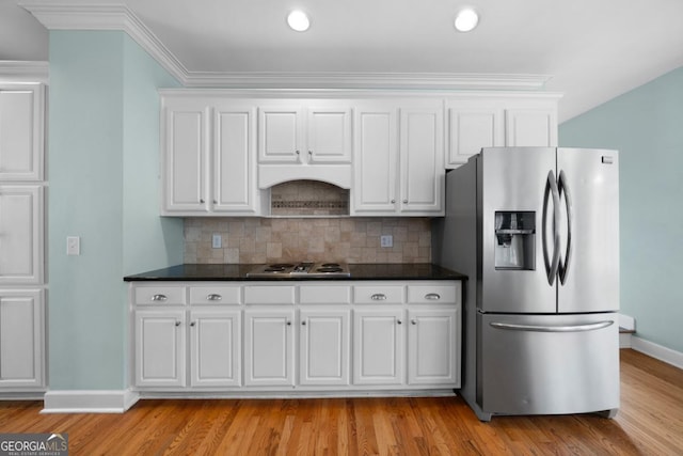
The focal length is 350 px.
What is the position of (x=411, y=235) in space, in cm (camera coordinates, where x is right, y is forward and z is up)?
(67, 338, -7)

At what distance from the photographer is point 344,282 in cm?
259

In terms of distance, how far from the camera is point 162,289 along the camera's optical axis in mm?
2533

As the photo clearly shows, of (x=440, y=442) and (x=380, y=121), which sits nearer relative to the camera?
(x=440, y=442)

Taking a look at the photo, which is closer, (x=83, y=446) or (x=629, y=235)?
(x=83, y=446)

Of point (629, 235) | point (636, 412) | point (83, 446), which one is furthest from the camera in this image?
point (629, 235)

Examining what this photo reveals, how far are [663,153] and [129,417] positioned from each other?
5.07 meters

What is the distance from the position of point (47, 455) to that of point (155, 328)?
33.7 inches

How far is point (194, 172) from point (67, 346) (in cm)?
152

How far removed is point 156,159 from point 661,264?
4749 mm

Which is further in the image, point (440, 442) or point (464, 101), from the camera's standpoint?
point (464, 101)

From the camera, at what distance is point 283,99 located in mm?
2965

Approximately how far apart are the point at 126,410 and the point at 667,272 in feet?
15.7

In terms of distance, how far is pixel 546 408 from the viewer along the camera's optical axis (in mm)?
2279

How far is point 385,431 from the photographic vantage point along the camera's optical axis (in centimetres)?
223

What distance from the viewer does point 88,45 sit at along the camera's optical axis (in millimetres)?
2434

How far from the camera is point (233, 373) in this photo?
254 centimetres

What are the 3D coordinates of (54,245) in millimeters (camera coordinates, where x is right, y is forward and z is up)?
(-1956, 2418, -117)

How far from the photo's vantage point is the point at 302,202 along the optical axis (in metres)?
3.33

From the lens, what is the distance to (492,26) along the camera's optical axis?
98.3 inches

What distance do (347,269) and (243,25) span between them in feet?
6.41

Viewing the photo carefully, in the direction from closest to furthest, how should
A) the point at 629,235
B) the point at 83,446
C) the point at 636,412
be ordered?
1. the point at 83,446
2. the point at 636,412
3. the point at 629,235

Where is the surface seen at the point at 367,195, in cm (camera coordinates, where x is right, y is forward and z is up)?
(22, 300, 27)
